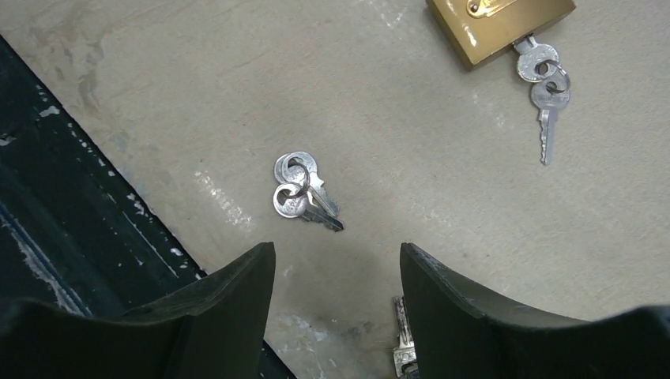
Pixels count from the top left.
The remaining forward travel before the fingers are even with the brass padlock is 8.9 centimeters.
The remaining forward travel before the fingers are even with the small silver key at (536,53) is 8.4 centimeters.
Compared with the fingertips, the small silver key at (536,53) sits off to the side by 9.9 centimeters right.
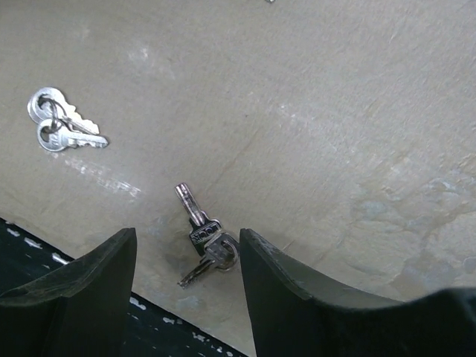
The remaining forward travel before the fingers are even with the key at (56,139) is 5.7 centimeters.
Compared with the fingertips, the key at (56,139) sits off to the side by 7.2 centimeters left.
